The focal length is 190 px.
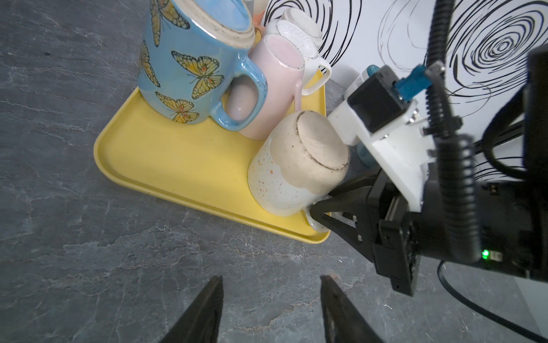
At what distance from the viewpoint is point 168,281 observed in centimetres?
16.4

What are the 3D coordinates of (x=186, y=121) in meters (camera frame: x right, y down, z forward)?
(-0.100, -0.058, 0.224)

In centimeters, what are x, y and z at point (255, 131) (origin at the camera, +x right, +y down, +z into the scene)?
(-2.2, -5.4, 25.6)

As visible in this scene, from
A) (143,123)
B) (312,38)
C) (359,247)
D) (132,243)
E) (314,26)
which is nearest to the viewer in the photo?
(132,243)

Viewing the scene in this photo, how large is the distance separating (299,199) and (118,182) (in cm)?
16.6

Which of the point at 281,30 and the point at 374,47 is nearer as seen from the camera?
the point at 281,30

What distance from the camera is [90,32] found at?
227mm

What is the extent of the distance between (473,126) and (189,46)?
86.8 centimetres

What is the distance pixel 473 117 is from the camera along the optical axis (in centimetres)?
59.9

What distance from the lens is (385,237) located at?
13.7 centimetres

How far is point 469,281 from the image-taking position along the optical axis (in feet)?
1.281

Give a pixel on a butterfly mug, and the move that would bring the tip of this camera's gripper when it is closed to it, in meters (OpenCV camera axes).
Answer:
(183, 67), offset (-0.075, -0.135, 0.068)

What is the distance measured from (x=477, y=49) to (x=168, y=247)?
0.733 meters

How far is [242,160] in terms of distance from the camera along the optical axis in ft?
0.816

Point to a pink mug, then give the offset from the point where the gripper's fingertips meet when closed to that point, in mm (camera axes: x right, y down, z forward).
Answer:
[276, 83], offset (5, -143, 113)

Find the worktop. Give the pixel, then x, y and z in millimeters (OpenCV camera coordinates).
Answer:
[89,267], at (-139, 66, 145)

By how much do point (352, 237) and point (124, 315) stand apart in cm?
20.0

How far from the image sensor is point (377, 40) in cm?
45.8

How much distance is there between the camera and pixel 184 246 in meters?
0.180

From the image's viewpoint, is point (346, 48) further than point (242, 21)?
Yes
